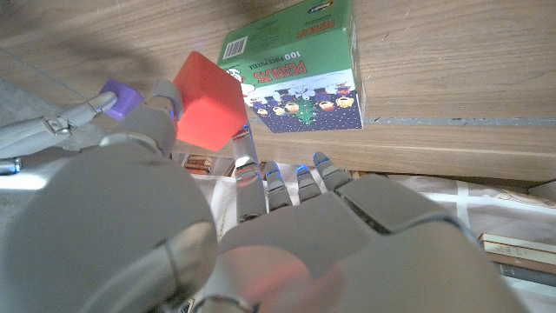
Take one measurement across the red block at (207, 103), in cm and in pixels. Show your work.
True size ≈ 5.8 cm
Opposite edges: (183, 140), (227, 74)
Size in the image = √((227 − 183)² + (140 − 74)²) = 79 px
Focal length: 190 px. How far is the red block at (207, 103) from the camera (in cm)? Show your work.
Depth = focal length × true size / size in the image = 190 × 5.8 / 79 = 13.9 cm
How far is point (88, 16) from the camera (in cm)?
27.7
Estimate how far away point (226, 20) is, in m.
0.235
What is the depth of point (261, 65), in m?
0.215
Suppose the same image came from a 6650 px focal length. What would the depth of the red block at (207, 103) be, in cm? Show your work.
Depth = focal length × true size / size in the image = 6650 × 5.8 / 79 = 488.2 cm
